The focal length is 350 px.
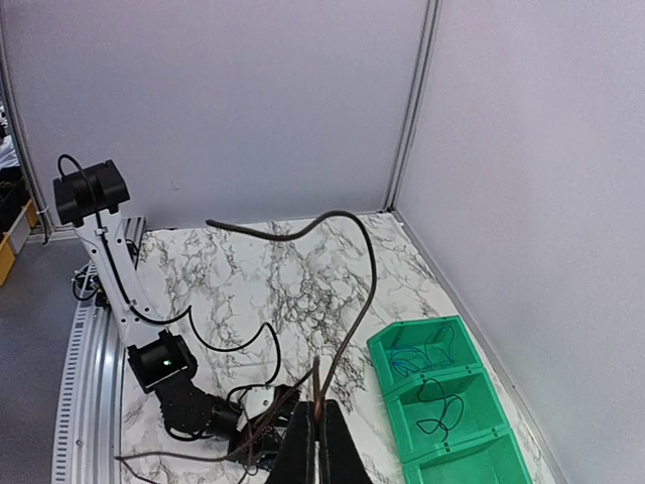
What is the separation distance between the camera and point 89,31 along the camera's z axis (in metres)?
0.561

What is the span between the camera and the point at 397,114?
2.937 feet

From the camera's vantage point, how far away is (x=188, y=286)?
714mm

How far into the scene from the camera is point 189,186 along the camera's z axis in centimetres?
87.7

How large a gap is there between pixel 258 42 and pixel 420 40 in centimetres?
41.2

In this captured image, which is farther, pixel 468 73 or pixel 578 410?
pixel 468 73

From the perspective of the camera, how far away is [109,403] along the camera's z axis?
48.0 cm

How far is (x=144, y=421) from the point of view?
1.535ft

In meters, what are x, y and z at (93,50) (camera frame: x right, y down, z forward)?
(-0.495, -0.422, 0.592)

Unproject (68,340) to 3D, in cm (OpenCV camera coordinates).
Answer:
(-49.2, 20.1, 55.6)

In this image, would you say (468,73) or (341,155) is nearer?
(468,73)

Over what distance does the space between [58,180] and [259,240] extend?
0.537 m

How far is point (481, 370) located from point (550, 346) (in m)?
0.143

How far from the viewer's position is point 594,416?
392 millimetres

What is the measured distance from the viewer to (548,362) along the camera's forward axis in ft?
1.663

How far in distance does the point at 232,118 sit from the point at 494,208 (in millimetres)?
629

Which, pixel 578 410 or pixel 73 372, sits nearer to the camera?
pixel 578 410
